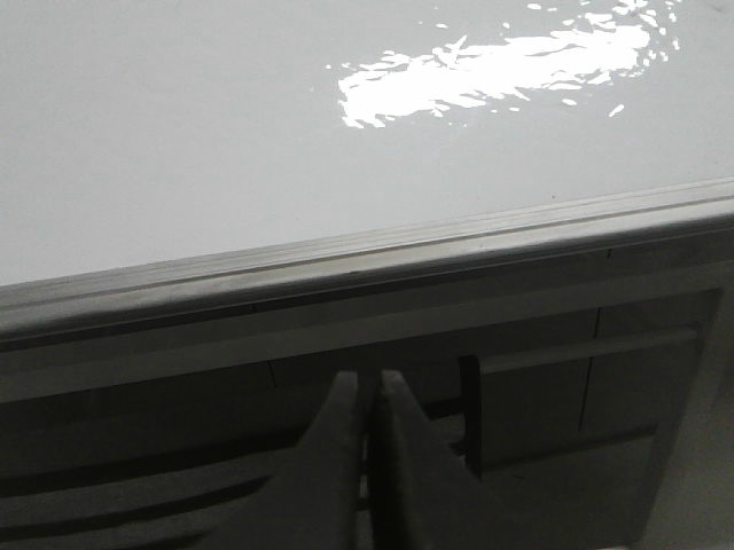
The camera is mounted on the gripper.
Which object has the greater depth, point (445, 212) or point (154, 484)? Point (154, 484) is further away.
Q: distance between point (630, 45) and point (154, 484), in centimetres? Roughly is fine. Close to 36 cm.
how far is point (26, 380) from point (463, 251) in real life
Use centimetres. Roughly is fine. About 21 cm.
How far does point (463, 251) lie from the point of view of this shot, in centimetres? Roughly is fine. 24 cm from the camera.
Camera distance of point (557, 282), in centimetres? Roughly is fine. Around 27 cm.
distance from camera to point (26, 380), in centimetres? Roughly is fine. I'd say 26 cm.
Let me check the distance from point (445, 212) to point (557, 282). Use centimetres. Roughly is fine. It comes to 7 cm.
